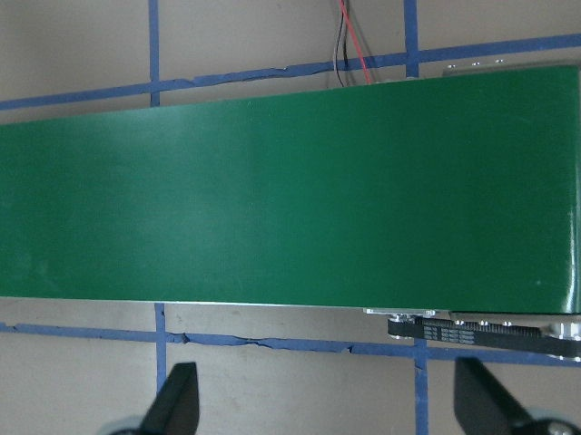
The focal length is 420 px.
Please determine how far apart the spot at (199, 156) and the spot at (224, 203) are. (Unit: centimetres) Number only.

4.2

Could you tell me how far apart the spot at (35, 342) and the spot at (153, 67) really are? (Unit: centimetres) Number only.

31.5

What's the straight distance from the spot at (251, 159) over to the spot at (273, 229)? (Unit: centimetres) Number only.

5.4

distance from camera to the spot at (251, 159)? (Unit: centimetres) Number only.

30.9

